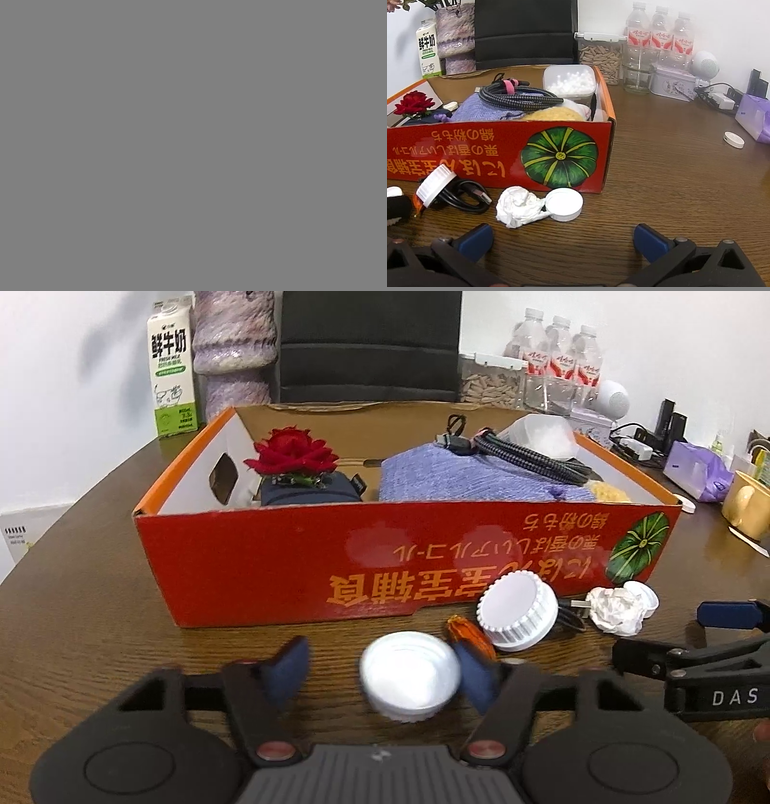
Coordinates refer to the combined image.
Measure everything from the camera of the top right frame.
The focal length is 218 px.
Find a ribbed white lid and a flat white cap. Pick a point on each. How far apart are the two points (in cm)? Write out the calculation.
Ribbed white lid: pixel (436, 181), depth ≈ 15.5 cm
Flat white cap: pixel (565, 204), depth ≈ 16.9 cm
Offset across the image ≈ 10.6 cm
Depth offset = 16.9 − 15.5 = 1.4 cm
Total distance = √(offset across the image² + depth offset²) = √(10.6² + 1.4²) = 10.7 cm
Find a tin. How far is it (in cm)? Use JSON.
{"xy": [674, 83], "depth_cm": 42.2}
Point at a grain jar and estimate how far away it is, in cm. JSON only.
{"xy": [600, 56], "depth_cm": 44.4}
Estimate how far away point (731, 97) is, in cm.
46.7
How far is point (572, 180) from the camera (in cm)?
18.2
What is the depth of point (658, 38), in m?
0.432
